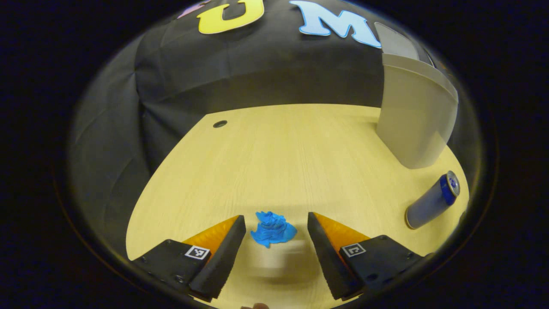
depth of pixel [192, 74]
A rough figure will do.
About 39 cm
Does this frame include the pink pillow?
No
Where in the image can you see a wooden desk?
[274, 163]
